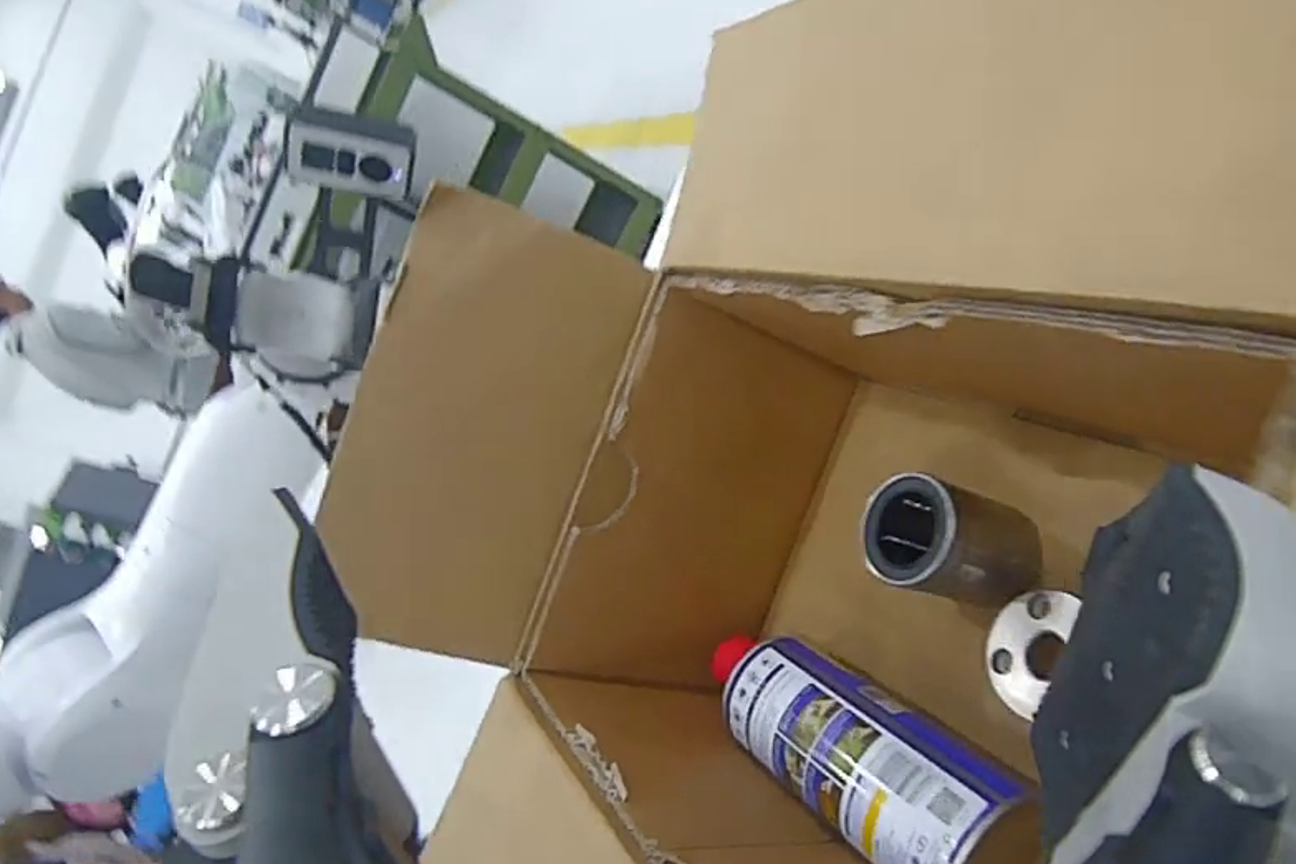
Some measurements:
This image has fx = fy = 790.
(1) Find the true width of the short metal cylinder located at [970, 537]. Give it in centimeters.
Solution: approximately 4.7 centimeters
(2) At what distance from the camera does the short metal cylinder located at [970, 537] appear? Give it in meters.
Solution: approximately 0.344 meters
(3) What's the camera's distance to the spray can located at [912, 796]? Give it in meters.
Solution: approximately 0.317 meters
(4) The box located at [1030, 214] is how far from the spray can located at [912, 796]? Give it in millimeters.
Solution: approximately 228 millimeters
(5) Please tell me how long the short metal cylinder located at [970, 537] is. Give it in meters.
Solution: approximately 0.083 meters
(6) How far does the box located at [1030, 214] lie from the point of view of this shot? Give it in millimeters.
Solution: approximately 226 millimeters
